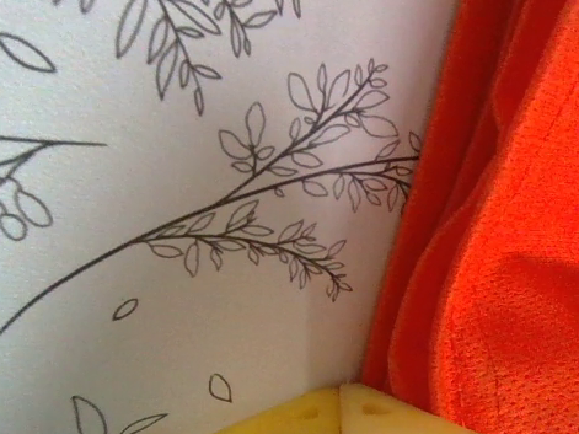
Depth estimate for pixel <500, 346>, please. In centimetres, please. Depth: 7.9 centimetres.
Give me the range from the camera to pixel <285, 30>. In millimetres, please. It's 63 millimetres away.
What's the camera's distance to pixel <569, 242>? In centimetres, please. Estimated at 9.0 centimetres.
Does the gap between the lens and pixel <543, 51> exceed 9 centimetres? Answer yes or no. no
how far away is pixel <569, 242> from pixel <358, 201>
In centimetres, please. Straight line: 4.7 centimetres.
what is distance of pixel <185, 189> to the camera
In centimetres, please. About 6.5 centimetres.
